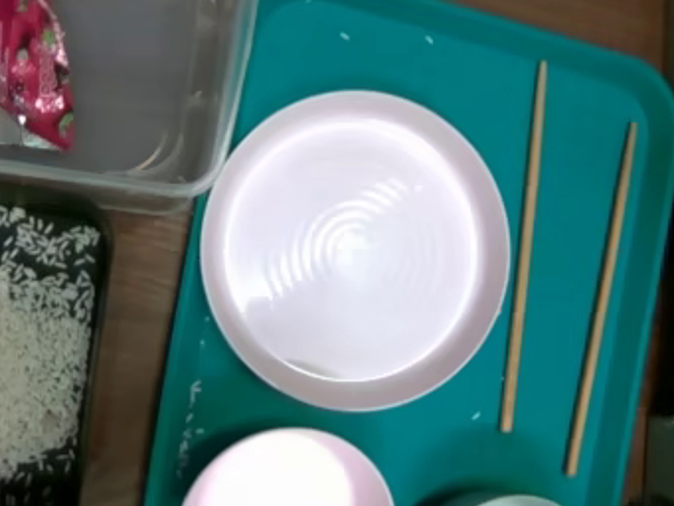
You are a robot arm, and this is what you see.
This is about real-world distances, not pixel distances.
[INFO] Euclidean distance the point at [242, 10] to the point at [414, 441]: 0.268 metres
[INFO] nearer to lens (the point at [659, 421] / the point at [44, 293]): the point at [44, 293]
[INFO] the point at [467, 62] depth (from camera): 0.417 metres
